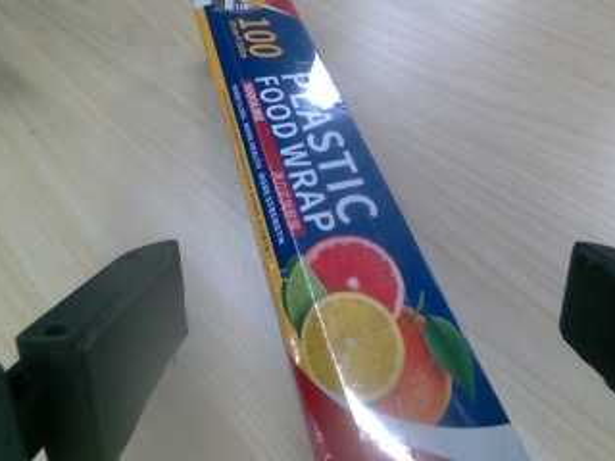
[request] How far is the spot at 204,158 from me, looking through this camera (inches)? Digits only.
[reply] 9.3
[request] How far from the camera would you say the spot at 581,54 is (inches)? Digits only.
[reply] 10.3
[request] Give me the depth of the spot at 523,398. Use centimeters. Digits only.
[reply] 15.3
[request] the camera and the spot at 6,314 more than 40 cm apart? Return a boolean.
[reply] false
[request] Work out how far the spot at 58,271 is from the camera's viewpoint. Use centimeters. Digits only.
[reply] 20.3
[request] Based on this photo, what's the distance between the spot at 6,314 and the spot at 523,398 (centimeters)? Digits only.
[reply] 22.0
